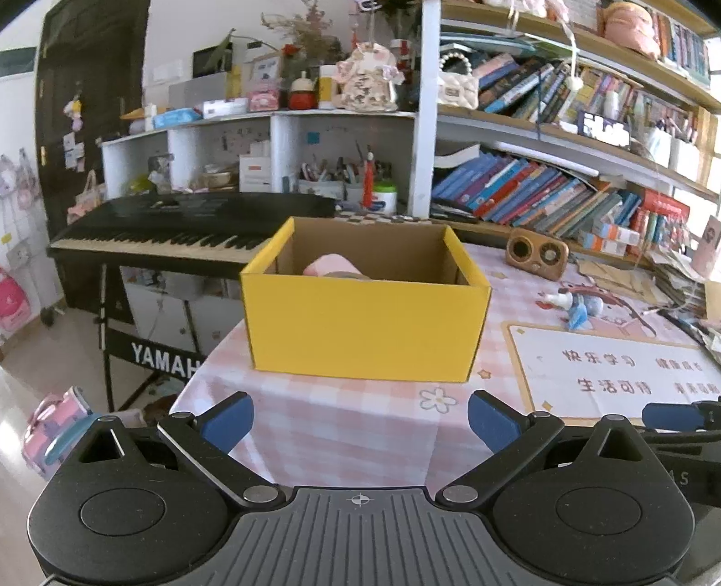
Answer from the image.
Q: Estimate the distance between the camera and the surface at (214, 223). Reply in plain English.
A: Maybe 75.7 cm.
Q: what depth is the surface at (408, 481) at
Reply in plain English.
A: Roughly 35.1 cm from the viewpoint.
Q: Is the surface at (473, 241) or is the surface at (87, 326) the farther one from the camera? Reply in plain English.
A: The surface at (87, 326) is farther.
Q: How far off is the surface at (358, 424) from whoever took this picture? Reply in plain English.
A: I'd estimate 32.7 cm.
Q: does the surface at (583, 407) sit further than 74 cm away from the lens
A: No.
